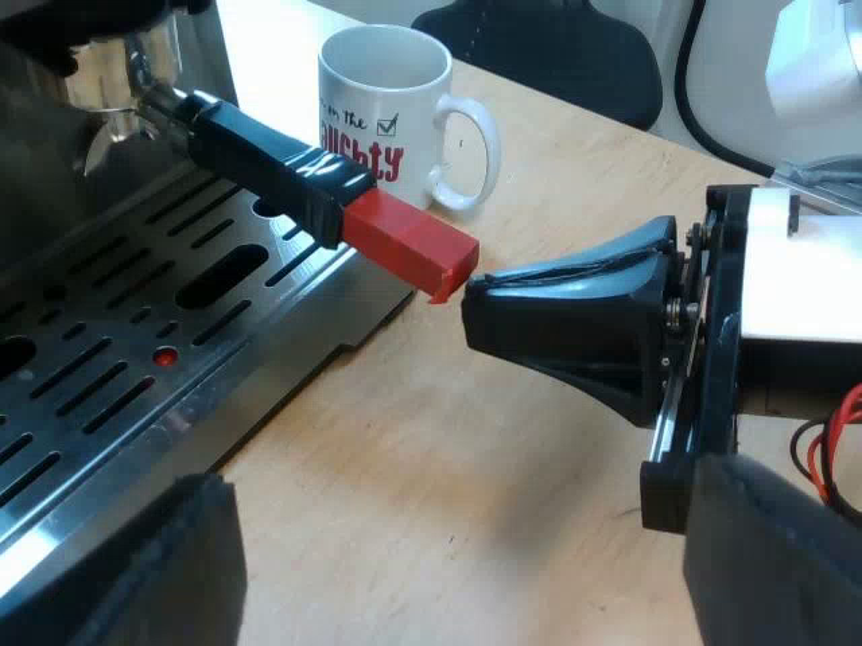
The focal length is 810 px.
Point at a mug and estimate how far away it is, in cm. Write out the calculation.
Pixel: (391, 108)
Edge pixels: (321, 117), (490, 117)
Size in pixels = 490 - 321 = 169 px
Real size: about 10.3 cm
Distance from the camera = focal length * real size / size in pixels = 810 * 10.3 / 169 = 49.4 cm
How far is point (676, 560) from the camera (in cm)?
38.0
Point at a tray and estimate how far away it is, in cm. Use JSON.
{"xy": [121, 392], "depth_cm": 34.5}
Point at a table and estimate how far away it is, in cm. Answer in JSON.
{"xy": [445, 443], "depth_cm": 41.3}
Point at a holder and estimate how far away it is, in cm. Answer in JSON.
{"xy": [135, 96], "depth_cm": 31.7}
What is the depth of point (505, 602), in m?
0.357
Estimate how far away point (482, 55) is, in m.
1.068
